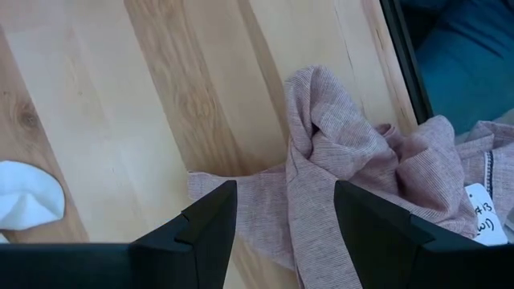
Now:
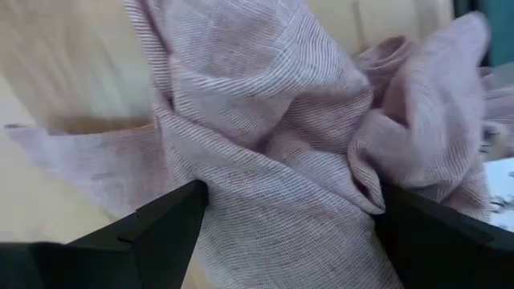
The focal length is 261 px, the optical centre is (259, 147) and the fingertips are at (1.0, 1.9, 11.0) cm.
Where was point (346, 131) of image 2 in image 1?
[389, 176]
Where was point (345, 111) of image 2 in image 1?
[386, 166]
